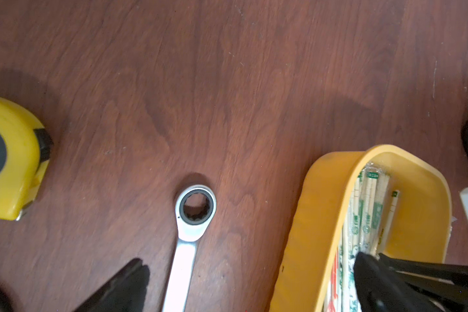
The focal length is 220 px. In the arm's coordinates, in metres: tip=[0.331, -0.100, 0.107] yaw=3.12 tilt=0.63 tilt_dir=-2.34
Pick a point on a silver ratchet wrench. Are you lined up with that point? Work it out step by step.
Silver ratchet wrench: at (192, 223)
Going straight down, the gripper lands at: (206, 203)
Error right in the picture ≈ -0.012 m
Error up in the picture ≈ -0.012 m
Picture right, in the arm's axes = (cos(yaw), sin(yaw)) = (cos(3.12), sin(3.12)) = (-1.000, 0.022)
Picture up, in the arm's axes = (-sin(yaw), cos(yaw)) = (-0.022, -1.000)
Move = error right * picture right + error up * picture up = -0.012 * (-1.000, 0.022) + (-0.012) * (-0.022, -1.000) = (0.012, 0.012) m
Goal = tip + move = (0.331, -0.100) + (0.012, 0.012) = (0.343, -0.088) m
Length of the move = sqrt(0.012^2 + 0.012^2) = 0.017 m
Lined up (within 0.02 m)? 0.017 < 0.02, so yes
